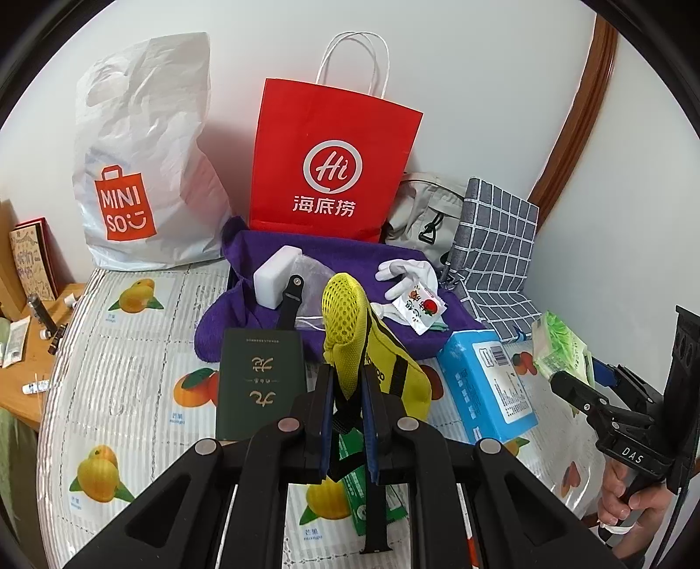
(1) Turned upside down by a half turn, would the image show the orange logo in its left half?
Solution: no
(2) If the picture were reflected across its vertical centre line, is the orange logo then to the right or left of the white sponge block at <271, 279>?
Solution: right
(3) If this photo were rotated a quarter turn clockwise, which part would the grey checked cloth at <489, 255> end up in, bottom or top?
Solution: bottom
